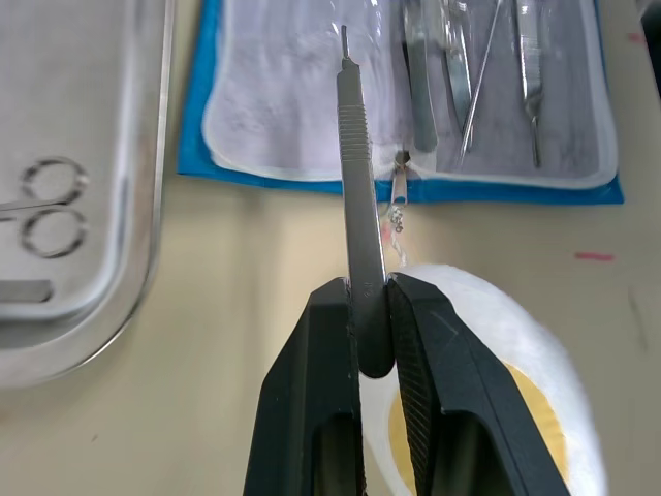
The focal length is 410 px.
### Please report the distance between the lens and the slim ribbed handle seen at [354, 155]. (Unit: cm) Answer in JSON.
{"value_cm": 11.9}

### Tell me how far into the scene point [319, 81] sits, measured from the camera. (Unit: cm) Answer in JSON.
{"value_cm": 17.1}

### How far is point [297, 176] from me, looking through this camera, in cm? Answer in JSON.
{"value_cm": 15.7}

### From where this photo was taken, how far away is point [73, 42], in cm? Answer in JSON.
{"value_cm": 18.4}

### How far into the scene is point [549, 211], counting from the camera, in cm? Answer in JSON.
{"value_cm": 16.8}

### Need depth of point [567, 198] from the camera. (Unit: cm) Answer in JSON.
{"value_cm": 16.2}

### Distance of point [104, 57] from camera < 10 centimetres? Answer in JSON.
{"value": false}

